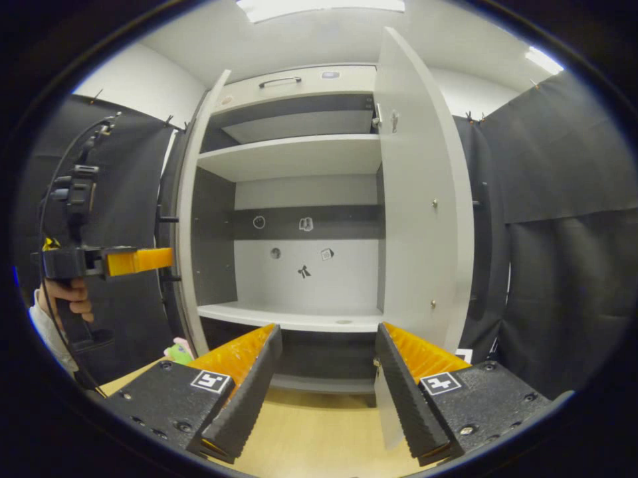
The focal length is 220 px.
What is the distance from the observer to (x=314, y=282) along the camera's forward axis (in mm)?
701

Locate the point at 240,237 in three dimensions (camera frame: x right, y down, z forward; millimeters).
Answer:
(-284, -8, 732)

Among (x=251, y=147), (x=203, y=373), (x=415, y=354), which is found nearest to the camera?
(x=203, y=373)

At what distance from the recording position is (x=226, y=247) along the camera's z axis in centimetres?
68.9

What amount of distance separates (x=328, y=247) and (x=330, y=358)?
16.46 inches

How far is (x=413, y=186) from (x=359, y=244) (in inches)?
18.55

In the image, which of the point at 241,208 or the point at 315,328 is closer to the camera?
the point at 315,328

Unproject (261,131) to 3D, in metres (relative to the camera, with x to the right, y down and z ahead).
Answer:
(-0.194, -0.403, 0.605)

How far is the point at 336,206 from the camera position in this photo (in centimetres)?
67.4

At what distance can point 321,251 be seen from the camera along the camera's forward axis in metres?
0.692

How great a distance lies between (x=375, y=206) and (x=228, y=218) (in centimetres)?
49.8

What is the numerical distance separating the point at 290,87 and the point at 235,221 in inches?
21.12

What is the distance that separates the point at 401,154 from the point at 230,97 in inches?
20.54

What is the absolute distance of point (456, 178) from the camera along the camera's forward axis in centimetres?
11.6

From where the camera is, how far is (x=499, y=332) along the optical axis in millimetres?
740

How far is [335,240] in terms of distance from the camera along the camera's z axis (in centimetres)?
68.3

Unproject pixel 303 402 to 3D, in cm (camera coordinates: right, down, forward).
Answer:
(-5.9, 58.7, 48.3)

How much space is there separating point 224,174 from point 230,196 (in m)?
0.113

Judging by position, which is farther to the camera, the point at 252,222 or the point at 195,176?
the point at 252,222

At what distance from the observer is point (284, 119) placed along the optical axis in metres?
0.536

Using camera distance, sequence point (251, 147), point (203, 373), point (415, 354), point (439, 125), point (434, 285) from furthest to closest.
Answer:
point (251, 147), point (434, 285), point (439, 125), point (415, 354), point (203, 373)

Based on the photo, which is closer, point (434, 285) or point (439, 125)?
point (439, 125)

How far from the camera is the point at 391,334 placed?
0.422ft
